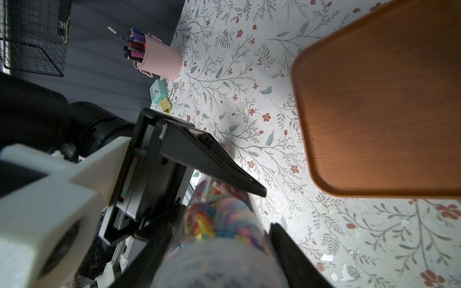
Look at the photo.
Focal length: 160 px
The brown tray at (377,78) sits 10.4in from the gripper's fingertips.
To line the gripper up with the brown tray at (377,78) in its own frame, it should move 7.8in to the right and 2.5in up.
